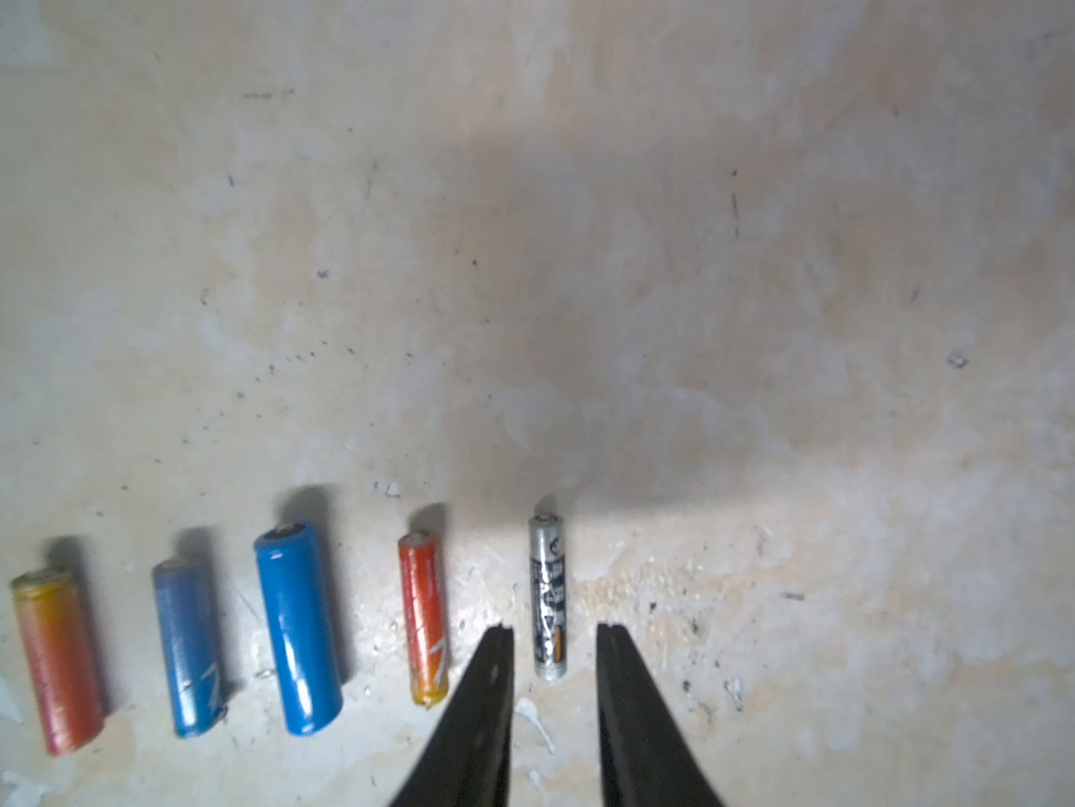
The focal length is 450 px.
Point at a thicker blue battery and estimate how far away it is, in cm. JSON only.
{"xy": [287, 550], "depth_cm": 11.0}
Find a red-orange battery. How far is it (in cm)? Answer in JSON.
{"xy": [46, 592], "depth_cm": 10.7}
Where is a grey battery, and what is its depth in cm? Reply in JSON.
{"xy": [547, 525], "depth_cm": 12.5}
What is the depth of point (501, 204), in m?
0.119
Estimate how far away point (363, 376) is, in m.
0.119
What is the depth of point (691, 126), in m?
0.124
